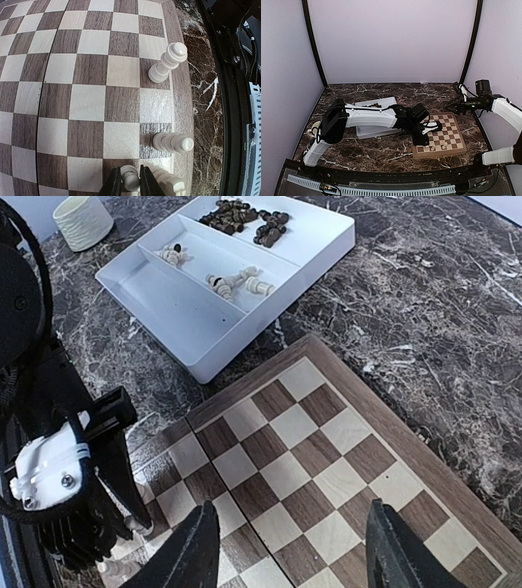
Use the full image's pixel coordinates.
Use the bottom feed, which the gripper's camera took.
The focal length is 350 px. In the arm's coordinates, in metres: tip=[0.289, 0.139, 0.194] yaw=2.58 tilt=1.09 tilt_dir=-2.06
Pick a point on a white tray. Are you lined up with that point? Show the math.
White tray: at (156, 301)
Spot straight below the gripper: (325, 550)
Error right in the image ≈ -0.208 m
Error up in the image ≈ 0.292 m
Image right, in the arm's axes = (cos(yaw), sin(yaw)) = (cos(2.58), sin(2.58)) = (-0.846, 0.533)
Image up, in the arm's axes = (-sin(yaw), cos(yaw)) = (-0.533, -0.846)
Move = error right × image right + error up × image up = -0.208 × (-0.846, 0.533) + 0.292 × (-0.533, -0.846) = (0.020, -0.358) m
New position = tip + move = (0.289, 0.139) + (0.020, -0.358) = (0.309, -0.219) m
Length of the move = √(0.020² + (-0.358)²) = 0.359 m
Lined up (within 0.02 m)? 0.359 ≥ 0.02, so no
